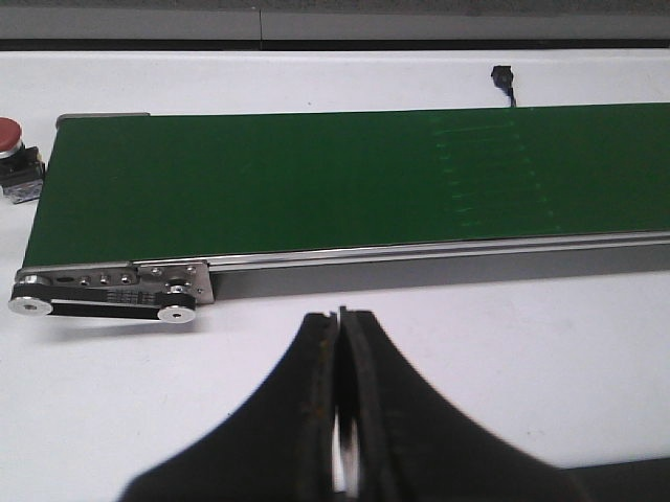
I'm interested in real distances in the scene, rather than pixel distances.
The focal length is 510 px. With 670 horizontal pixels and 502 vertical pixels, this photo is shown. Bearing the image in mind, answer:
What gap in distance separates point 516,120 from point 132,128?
1.136 ft

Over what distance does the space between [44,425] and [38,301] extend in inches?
3.65

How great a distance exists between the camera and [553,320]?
44.8 cm

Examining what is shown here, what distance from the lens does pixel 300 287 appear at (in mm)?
449

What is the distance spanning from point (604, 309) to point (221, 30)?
0.506 metres

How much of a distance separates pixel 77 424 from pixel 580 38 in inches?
27.65

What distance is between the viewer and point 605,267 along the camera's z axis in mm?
483

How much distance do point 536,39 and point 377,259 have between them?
0.437 m

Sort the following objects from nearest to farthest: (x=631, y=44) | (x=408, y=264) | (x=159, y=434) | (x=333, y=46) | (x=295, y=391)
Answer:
(x=295, y=391)
(x=159, y=434)
(x=408, y=264)
(x=333, y=46)
(x=631, y=44)

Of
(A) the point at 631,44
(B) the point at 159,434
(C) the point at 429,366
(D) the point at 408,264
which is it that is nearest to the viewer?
(B) the point at 159,434

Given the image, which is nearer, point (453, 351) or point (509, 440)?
point (509, 440)

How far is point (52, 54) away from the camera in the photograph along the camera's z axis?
0.590 metres

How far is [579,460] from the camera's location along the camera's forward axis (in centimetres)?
38.4

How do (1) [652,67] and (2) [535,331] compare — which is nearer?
(2) [535,331]

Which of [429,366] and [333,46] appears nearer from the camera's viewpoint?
[429,366]

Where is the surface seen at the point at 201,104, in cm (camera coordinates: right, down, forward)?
(-14.7, -13.5, 56.4)

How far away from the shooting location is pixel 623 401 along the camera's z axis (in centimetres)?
41.1

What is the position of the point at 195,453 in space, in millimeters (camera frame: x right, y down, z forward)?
(-18, 28, 65)

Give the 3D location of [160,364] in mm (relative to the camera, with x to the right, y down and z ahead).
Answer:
(-136, 106, 402)

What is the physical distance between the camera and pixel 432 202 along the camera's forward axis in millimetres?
422

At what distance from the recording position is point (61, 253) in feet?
1.221

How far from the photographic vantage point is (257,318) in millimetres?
429

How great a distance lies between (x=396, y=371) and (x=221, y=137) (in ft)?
1.270
